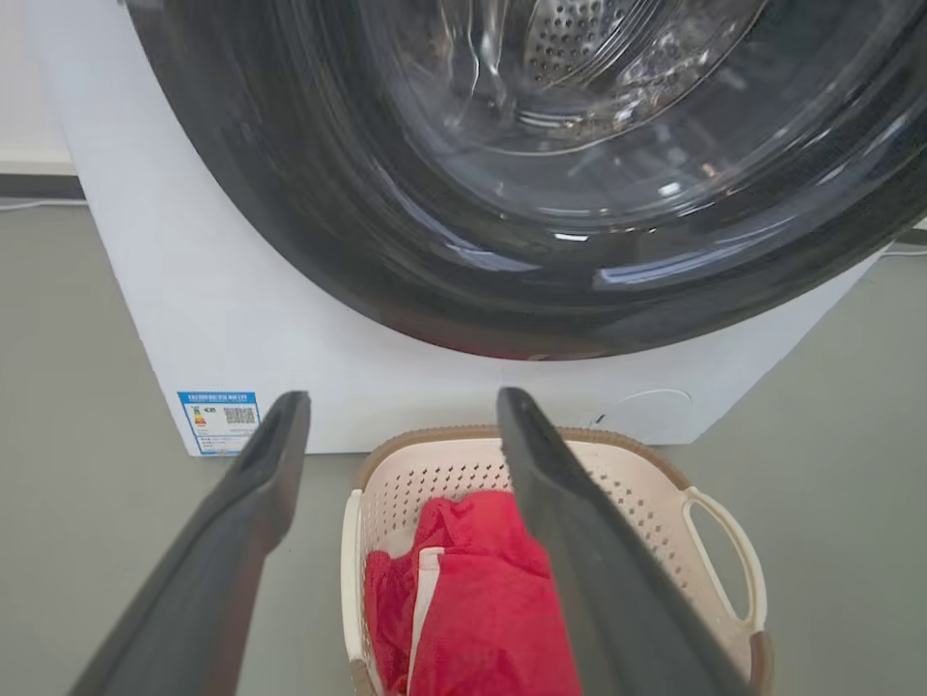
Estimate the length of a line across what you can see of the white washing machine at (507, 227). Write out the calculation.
Physical span: about 53.3 cm
Endpoints: (98, 227), (906, 227)
Span in pixels = 906 - 98 = 808 px
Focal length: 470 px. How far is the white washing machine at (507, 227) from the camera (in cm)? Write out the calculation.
Distance = focal length * physical span / span in pixels = 470 * 53.3 / 808 = 31.0 cm
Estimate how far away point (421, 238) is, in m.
0.31
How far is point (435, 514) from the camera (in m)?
0.45
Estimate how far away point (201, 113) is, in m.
0.23
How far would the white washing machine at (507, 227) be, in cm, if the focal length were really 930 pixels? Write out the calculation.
Distance = focal length * physical span / span in pixels = 930 * 53.3 / 808 = 61.3 cm
